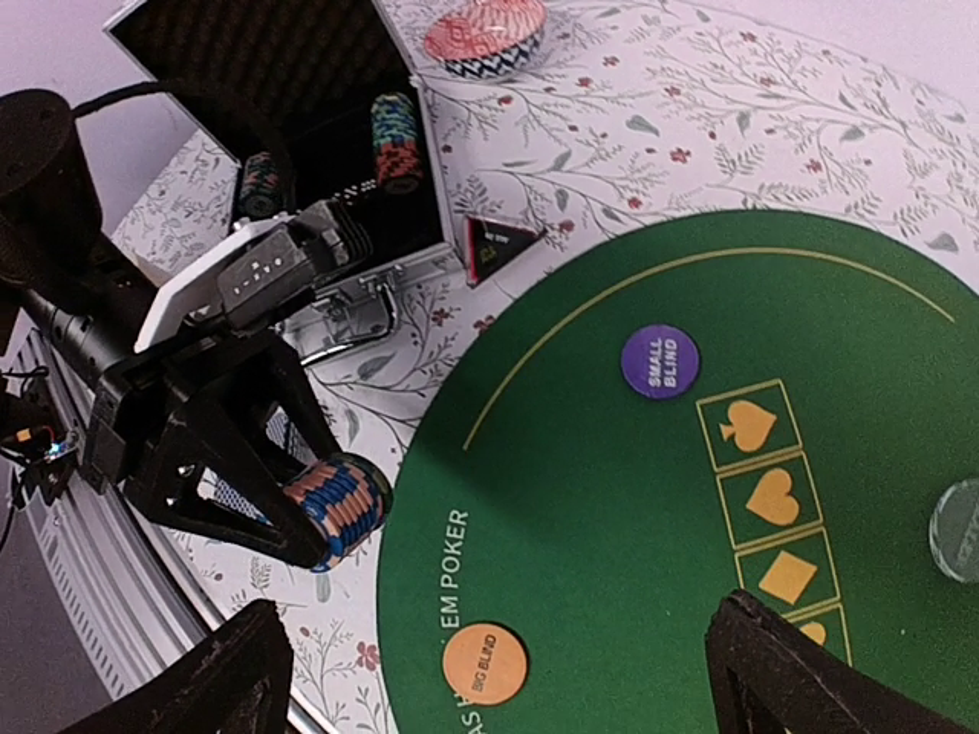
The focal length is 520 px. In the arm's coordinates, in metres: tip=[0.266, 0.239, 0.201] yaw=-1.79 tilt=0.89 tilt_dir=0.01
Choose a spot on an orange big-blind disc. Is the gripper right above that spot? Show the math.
Orange big-blind disc: at (487, 662)
Where the gripper would land: (594, 596)
Offset right in the picture ≈ -0.062 m
Offset up in the picture ≈ -0.036 m
Picture right, in the arm's axes = (cos(yaw), sin(yaw)) = (cos(-1.79), sin(-1.79)) = (-0.217, -0.976)
Picture up, in the arm's axes = (-sin(yaw), cos(yaw)) = (0.976, -0.217)
Move = offset right × picture right + offset up × picture up = -0.062 × (-0.217, -0.976) + (-0.036) × (0.976, -0.217) = (-0.022, 0.068) m
Goal = tip + move = (0.266, 0.239) + (-0.022, 0.068) = (0.244, 0.307) m
Distance to move = √((-0.022)² + 0.068²) = 0.071 m
Lined up (within 0.02 m)? 0.071 ≥ 0.02, so no
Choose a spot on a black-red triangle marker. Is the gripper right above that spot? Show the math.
Black-red triangle marker: at (497, 243)
Where the gripper would land: (594, 596)
Offset right in the picture ≈ -0.048 m
Offset up in the picture ≈ 0.236 m
Picture right, in the arm's axes = (cos(yaw), sin(yaw)) = (cos(-1.79), sin(-1.79)) = (-0.217, -0.976)
Picture up, in the arm's axes = (-sin(yaw), cos(yaw)) = (0.976, -0.217)
Move = offset right × picture right + offset up × picture up = -0.048 × (-0.217, -0.976) + 0.236 × (0.976, -0.217) = (0.241, -0.004) m
Goal = tip + move = (0.266, 0.239) + (0.241, -0.004) = (0.507, 0.235) m
Distance to move = √(0.241² + (-0.004)²) = 0.241 m
Lined up (within 0.02 m)? 0.241 ≥ 0.02, so no
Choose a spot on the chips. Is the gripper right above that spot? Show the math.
Chips: at (334, 509)
Where the gripper would land: (594, 596)
Offset right in the picture ≈ -0.086 m
Offset up in the picture ≈ 0.038 m
Picture right, in the arm's axes = (cos(yaw), sin(yaw)) = (cos(-1.79), sin(-1.79)) = (-0.217, -0.976)
Picture up, in the arm's axes = (-sin(yaw), cos(yaw)) = (0.976, -0.217)
Move = offset right × picture right + offset up × picture up = -0.086 × (-0.217, -0.976) + 0.038 × (0.976, -0.217) = (0.056, 0.076) m
Goal = tip + move = (0.266, 0.239) + (0.056, 0.076) = (0.322, 0.315) m
Distance to move = √(0.056² + 0.076²) = 0.094 m
Lined up (within 0.02 m)? 0.094 ≥ 0.02, so no
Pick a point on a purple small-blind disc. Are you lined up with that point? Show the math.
Purple small-blind disc: at (660, 360)
Where the gripper would land: (594, 596)
Offset right in the picture ≈ 0.049 m
Offset up in the picture ≈ 0.133 m
Picture right, in the arm's axes = (cos(yaw), sin(yaw)) = (cos(-1.79), sin(-1.79)) = (-0.217, -0.976)
Picture up, in the arm's axes = (-sin(yaw), cos(yaw)) = (0.976, -0.217)
Move = offset right × picture right + offset up × picture up = 0.049 × (-0.217, -0.976) + 0.133 × (0.976, -0.217) = (0.119, -0.077) m
Goal = tip + move = (0.266, 0.239) + (0.119, -0.077) = (0.385, 0.162) m
Distance to move = √(0.119² + (-0.077)²) = 0.142 m
Lined up (within 0.02 m)? 0.142 ≥ 0.02, so no
